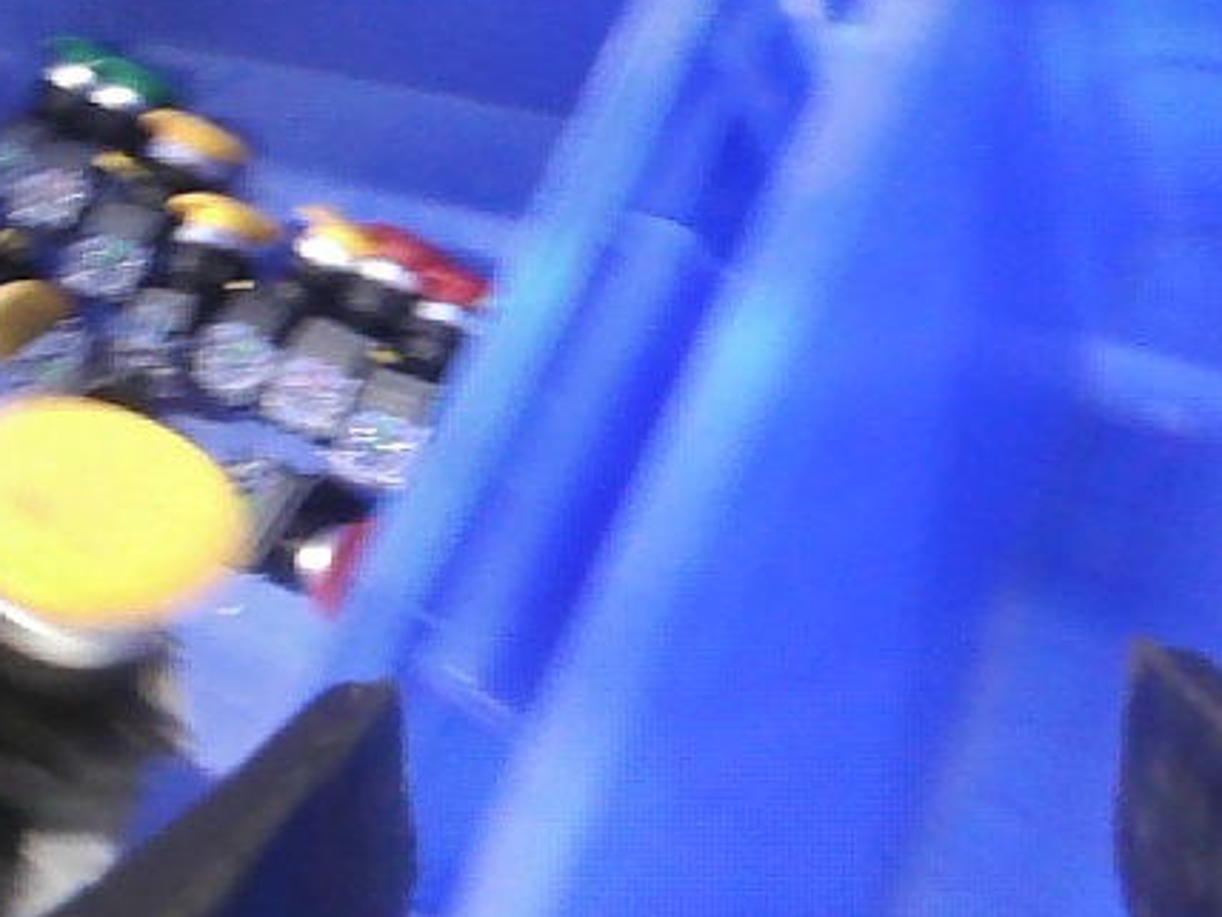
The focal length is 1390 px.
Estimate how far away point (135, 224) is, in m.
0.519
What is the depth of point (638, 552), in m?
0.228
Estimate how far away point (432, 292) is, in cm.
44.5
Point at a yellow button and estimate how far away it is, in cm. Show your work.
Position in the image: (72, 504)
Edges: (31, 608), (129, 412)
Size in pixels = sqrt((129 - 31)^2 + (608 - 412)^2) = 219 px
Actual size: about 3.0 cm
Distance from the camera = focal length * actual size / size in pixels = 1390 * 3.0 / 219 = 19.0 cm
